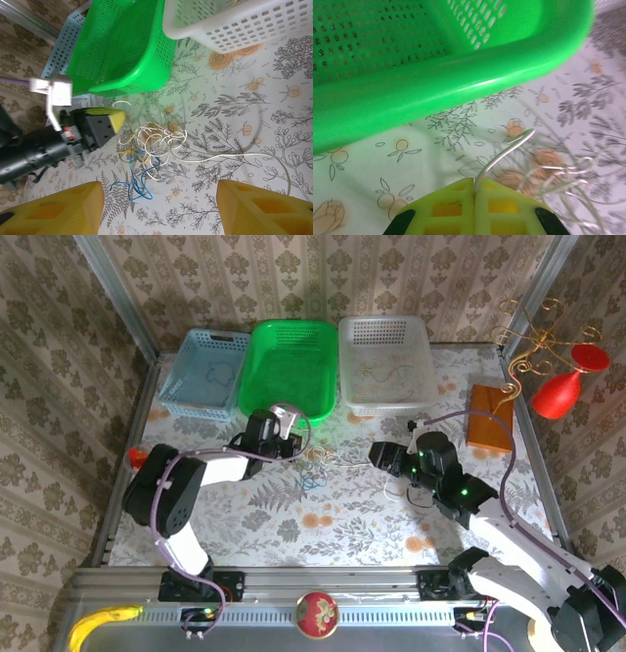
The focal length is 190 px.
Q1. Compare the depth of the spot at (56, 214) and the spot at (277, 7). Which is farther?
A1. the spot at (277, 7)

Q2. Can you tell how far the spot at (24, 214) is from the camera?
A2. 2.5 inches

Q3. How far into the scene is the spot at (118, 186), counting from the camera?
A3. 13.7 inches

Q4. Straight-line distance, the spot at (51, 85) to the spot at (82, 133)?
A4. 3.2 inches

Q5. Which is nearest the camera out of the spot at (51, 85) and the spot at (77, 184)?
A5. the spot at (51, 85)

Q6. What's the z-distance of the spot at (82, 133) from the camera?
A6. 11.3 inches

Q7. what's the real distance the spot at (77, 184) to the spot at (277, 7)
A7. 18.4 inches

